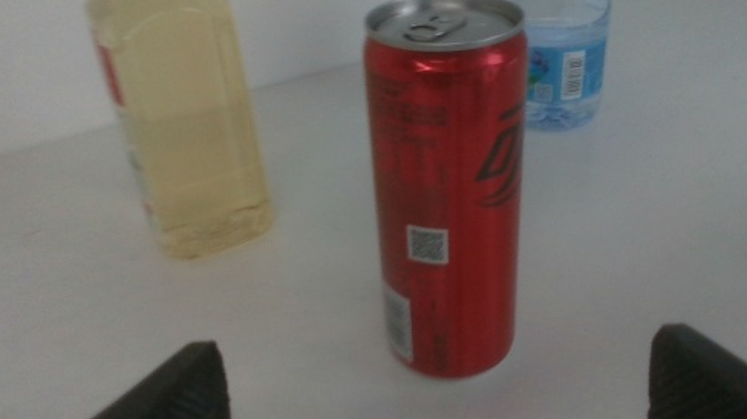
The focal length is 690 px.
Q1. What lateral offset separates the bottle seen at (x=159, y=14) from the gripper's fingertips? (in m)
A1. Left 0.119 m.

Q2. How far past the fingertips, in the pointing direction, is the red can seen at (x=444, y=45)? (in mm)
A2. 114 mm.

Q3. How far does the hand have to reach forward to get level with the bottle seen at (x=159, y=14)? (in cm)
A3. 21.9 cm.

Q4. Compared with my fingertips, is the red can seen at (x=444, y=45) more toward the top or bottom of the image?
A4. Top.

